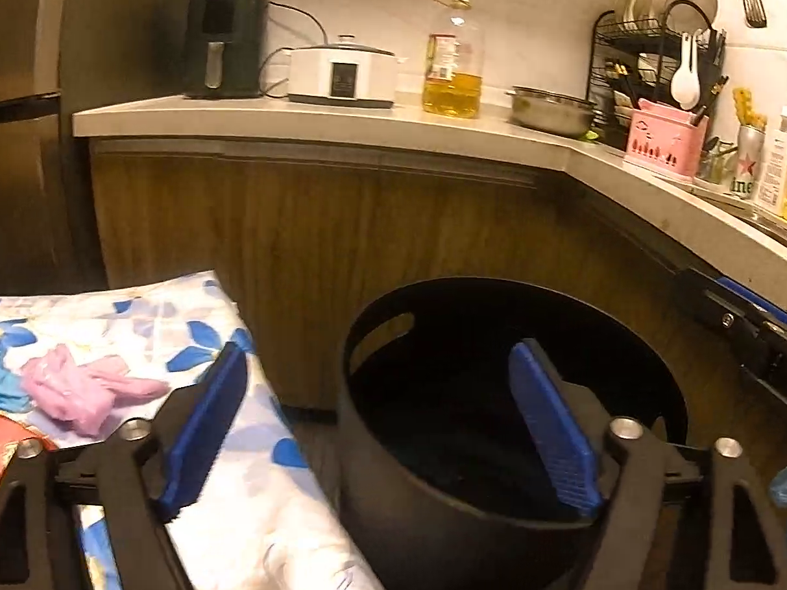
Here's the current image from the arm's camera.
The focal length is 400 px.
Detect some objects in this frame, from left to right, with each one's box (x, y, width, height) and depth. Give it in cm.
white rice cooker: [287, 36, 110, 72]; 84.8 cm
stainless steel pot: [507, 87, 88, 51]; 95.9 cm
pink utensil holder: [625, 100, 83, 80]; 59.6 cm

